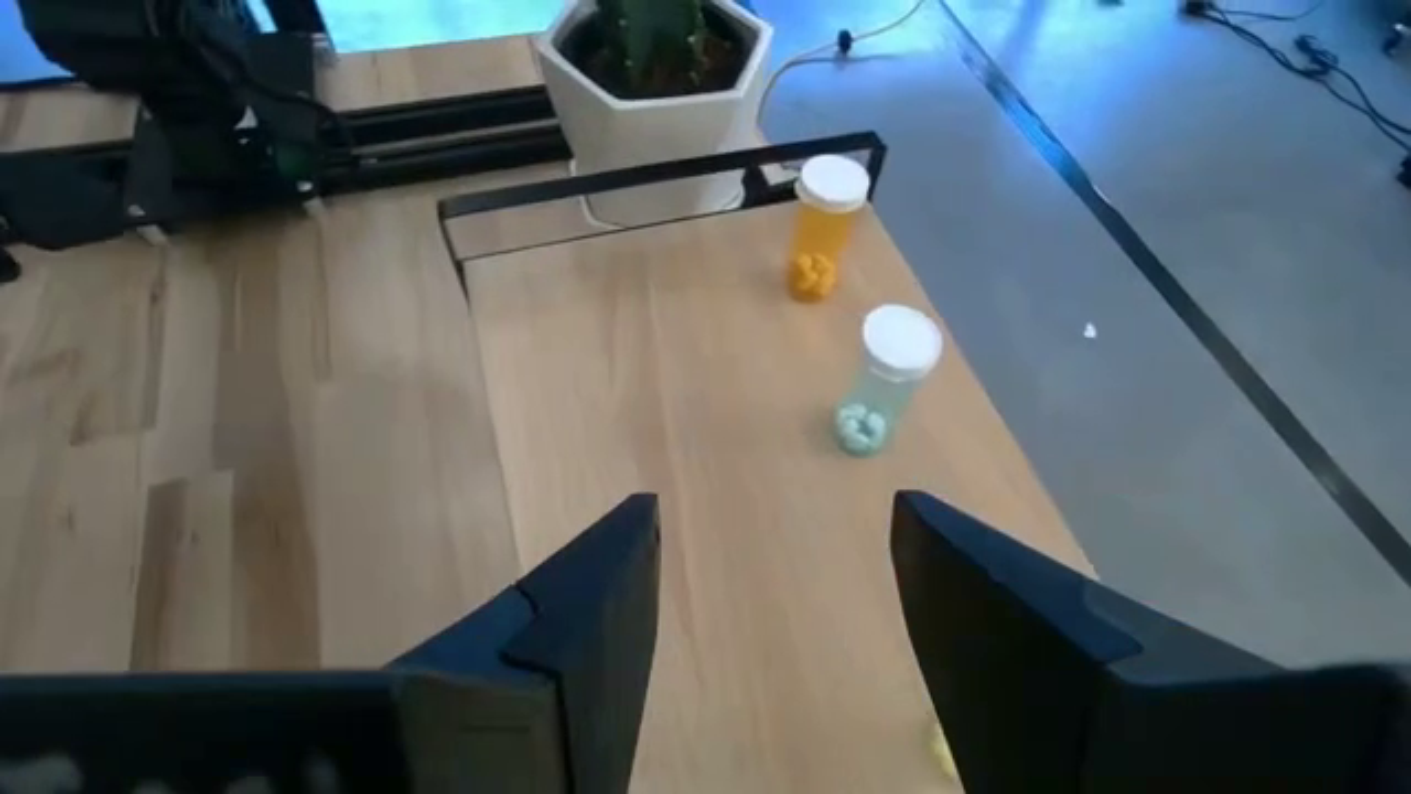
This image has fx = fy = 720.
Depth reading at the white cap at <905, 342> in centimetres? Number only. 22.8
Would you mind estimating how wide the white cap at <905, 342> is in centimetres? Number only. 2.5
